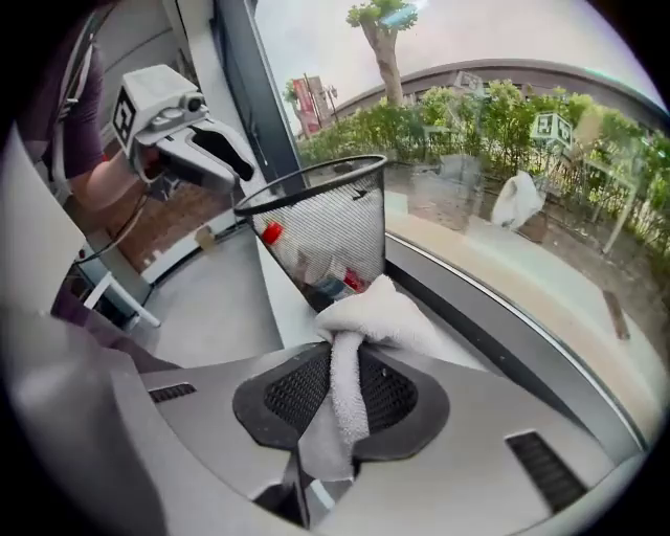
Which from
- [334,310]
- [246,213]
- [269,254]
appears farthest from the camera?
[269,254]

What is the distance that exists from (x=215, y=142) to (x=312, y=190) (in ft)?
0.474

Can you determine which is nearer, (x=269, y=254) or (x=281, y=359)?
(x=281, y=359)

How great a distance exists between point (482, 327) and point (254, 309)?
1.133m

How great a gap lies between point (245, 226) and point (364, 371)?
8.415 feet

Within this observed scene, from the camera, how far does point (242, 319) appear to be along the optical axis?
92.8 cm

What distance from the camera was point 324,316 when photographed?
107 mm

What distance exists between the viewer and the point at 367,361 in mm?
88

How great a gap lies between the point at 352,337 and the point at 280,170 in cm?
76.9

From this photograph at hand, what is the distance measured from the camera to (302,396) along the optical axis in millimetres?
75

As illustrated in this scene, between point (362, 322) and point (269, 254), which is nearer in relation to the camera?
point (362, 322)

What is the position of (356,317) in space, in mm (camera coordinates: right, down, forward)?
(11, 34, 99)

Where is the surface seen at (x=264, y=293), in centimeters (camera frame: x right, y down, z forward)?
(-53.8, 20.0, 104.9)

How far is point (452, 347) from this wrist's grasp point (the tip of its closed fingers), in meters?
0.226

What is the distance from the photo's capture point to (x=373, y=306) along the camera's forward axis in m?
0.101

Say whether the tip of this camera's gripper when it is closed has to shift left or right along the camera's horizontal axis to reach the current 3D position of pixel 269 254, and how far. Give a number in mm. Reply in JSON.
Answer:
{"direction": "left", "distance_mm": 246}

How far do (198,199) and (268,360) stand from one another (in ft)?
8.965

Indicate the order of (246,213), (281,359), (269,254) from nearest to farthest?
(281,359) < (246,213) < (269,254)

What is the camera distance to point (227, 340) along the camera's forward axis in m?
0.834

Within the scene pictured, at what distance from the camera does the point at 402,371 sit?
0.218 ft

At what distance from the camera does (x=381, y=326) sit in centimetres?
9.5

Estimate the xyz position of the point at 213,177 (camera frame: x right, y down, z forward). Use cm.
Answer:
(-11.7, -8.1, 11.1)

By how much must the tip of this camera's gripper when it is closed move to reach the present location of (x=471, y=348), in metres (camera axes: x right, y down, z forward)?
(0.218, 0.080, 0.086)

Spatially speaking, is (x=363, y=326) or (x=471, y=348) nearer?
(x=363, y=326)

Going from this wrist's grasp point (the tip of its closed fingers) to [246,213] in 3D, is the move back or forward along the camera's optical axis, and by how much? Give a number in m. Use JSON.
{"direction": "forward", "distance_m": 0.049}

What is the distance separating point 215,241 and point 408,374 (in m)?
2.780

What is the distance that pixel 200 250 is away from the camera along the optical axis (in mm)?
2055
